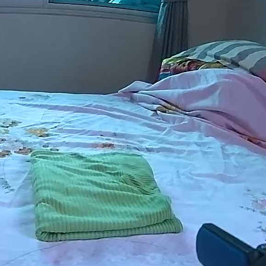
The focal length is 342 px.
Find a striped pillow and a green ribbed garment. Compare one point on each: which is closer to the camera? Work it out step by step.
Striped pillow: at (265, 61), depth ≈ 104.9 cm
Green ribbed garment: at (101, 198), depth ≈ 52.8 cm
Comparison: 52.8 < 104.9
Closer: green ribbed garment
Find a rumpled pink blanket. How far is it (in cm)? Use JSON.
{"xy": [224, 105], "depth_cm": 98.5}
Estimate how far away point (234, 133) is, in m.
0.958
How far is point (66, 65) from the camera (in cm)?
211.6
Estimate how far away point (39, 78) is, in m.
2.114
